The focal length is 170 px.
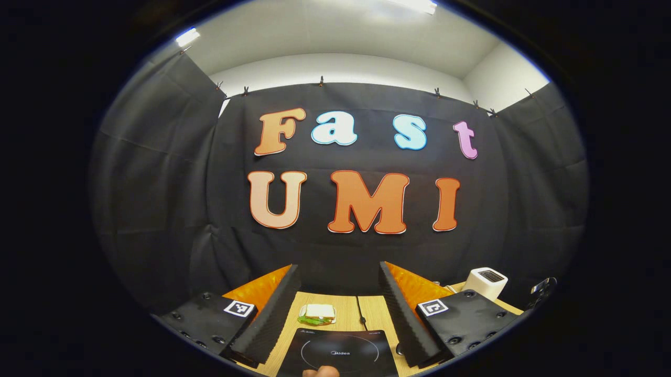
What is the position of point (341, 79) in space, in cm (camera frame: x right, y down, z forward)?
(6.5, -111.3, 118.6)

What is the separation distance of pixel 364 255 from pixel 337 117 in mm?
822

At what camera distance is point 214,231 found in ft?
2.26

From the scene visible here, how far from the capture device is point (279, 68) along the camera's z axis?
121.1 centimetres

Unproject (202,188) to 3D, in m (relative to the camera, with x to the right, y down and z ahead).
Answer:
(-0.710, -0.008, 0.695)

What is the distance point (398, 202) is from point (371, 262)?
0.34 m

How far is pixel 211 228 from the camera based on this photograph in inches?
26.93

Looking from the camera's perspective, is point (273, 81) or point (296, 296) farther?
point (273, 81)

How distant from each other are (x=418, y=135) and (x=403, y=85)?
2.881 feet

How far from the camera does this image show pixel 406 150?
768 millimetres

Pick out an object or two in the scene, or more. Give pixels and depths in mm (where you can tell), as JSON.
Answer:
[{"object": "sandwich", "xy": [317, 313], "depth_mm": 451}, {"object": "cooktop", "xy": [338, 353]}]

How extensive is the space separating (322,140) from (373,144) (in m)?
0.26

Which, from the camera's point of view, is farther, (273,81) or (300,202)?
(273,81)

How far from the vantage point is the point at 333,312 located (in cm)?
47.0

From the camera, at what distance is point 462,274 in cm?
56.2

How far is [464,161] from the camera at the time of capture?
717 mm

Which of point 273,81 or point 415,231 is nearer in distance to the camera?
point 415,231

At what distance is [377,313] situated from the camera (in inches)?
18.95
